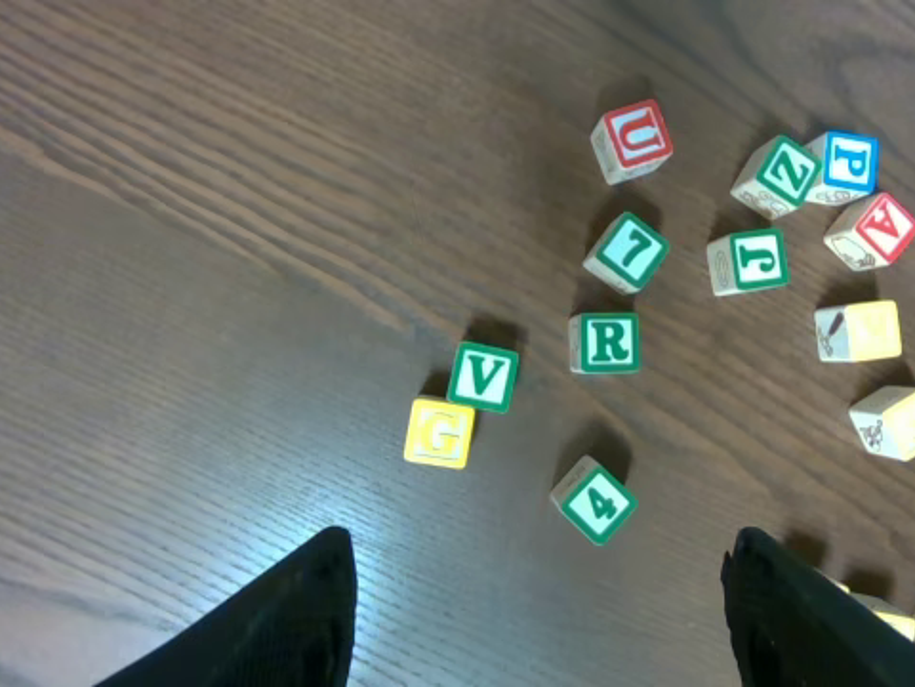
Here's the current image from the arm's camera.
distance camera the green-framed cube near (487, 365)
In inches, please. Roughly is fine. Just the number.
12
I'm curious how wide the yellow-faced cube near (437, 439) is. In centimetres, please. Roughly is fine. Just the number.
3
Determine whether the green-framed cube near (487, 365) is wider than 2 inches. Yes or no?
no
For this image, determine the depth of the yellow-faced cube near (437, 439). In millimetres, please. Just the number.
299
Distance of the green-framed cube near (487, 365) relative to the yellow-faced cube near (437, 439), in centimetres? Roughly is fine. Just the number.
4
